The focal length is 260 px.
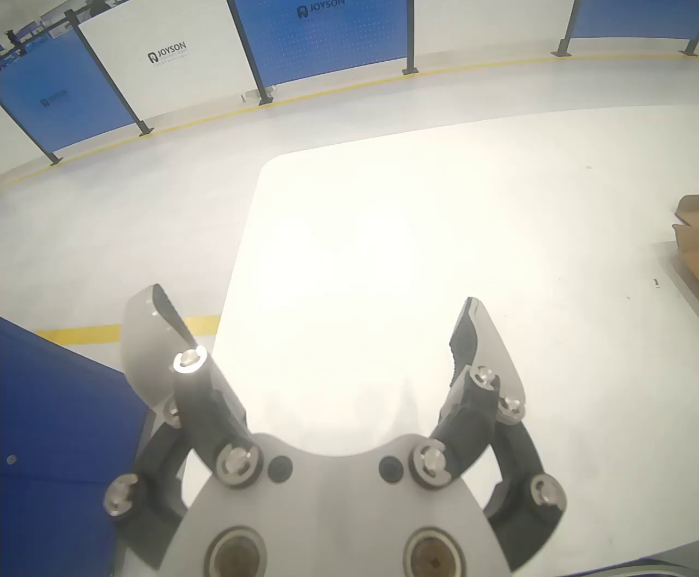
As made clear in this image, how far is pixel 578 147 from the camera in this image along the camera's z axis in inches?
15.25

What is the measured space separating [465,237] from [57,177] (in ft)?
14.42

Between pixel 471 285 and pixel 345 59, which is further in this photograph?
pixel 345 59

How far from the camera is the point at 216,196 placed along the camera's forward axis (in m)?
1.82

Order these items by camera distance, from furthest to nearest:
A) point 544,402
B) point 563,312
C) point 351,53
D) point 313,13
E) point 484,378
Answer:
point 351,53
point 313,13
point 563,312
point 544,402
point 484,378

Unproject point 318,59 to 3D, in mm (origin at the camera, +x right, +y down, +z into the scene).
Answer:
(-205, -2246, 2468)

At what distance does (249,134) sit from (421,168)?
246.3 cm

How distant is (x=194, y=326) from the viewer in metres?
1.21

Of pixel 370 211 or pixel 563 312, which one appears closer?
pixel 563 312

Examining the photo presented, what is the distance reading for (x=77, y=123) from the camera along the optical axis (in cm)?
275.4

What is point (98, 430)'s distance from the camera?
720 mm

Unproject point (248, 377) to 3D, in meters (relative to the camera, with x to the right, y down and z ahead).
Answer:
(-0.092, 0.090, 0.262)

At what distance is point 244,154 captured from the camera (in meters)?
2.12

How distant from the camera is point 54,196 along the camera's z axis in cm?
246.0

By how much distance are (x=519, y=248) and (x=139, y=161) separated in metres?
3.32

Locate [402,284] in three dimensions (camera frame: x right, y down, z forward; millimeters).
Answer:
(71, -5, 298)

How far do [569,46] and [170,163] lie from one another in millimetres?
3929

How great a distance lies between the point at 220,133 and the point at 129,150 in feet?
3.90

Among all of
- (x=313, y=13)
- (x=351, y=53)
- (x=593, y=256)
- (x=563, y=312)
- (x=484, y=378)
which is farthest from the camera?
(x=351, y=53)

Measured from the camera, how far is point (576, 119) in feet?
1.41

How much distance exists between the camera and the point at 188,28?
2205mm

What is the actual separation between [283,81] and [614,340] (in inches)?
132.09

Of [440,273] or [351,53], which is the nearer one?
[440,273]
